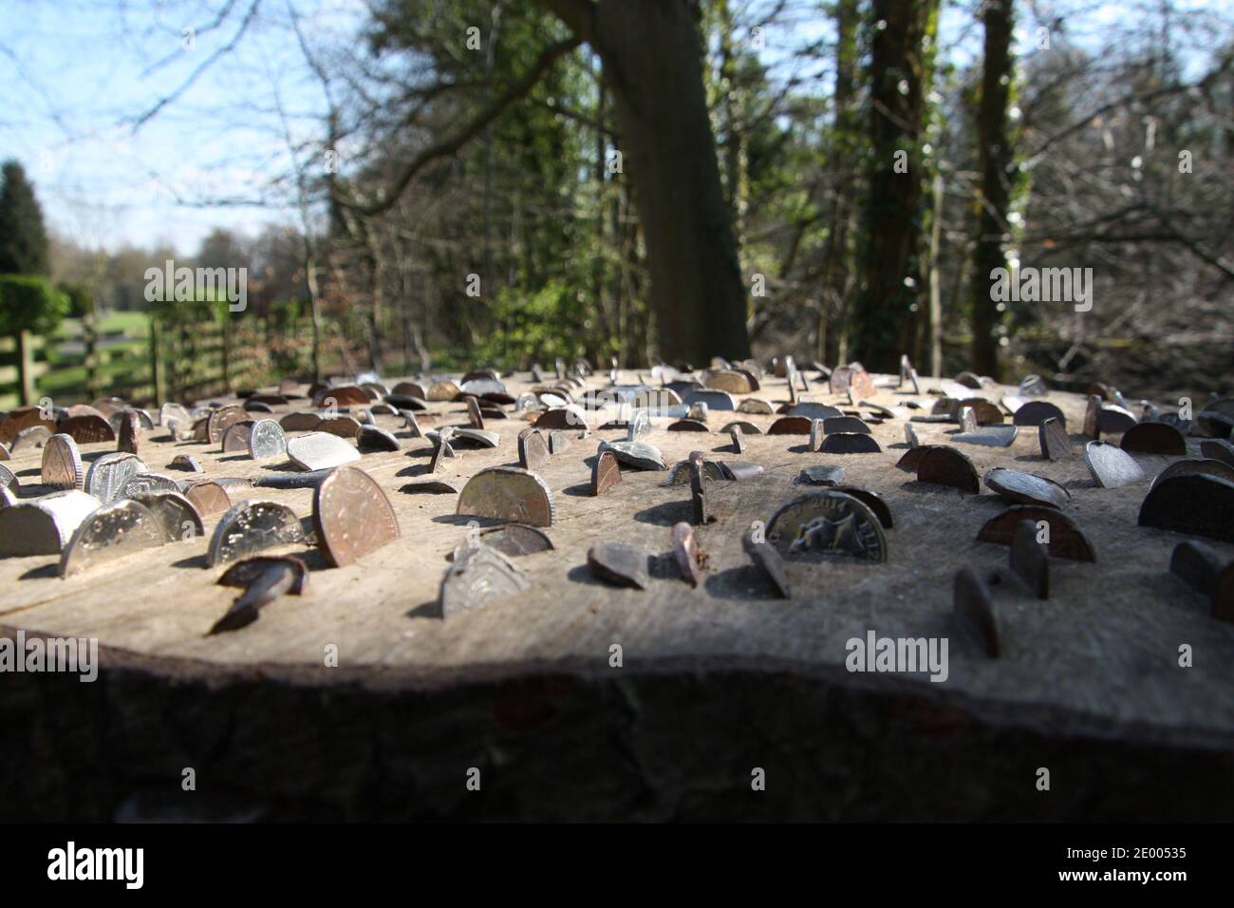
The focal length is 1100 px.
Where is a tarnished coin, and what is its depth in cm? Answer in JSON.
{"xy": [827, 528], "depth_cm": 23.9}
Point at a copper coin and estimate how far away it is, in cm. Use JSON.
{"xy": [1056, 522], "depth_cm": 23.4}
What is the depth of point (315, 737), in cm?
19.2
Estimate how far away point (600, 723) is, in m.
0.191
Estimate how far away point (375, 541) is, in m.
0.249
